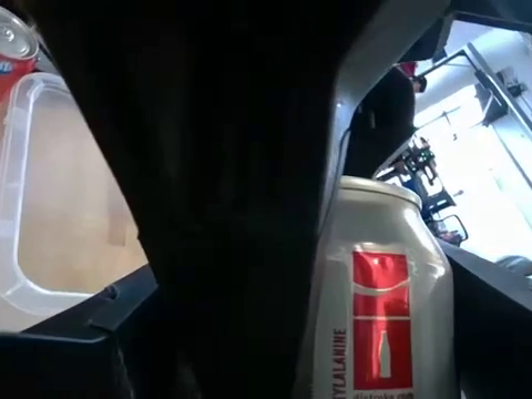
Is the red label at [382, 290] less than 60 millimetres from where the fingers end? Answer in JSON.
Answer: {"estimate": true}
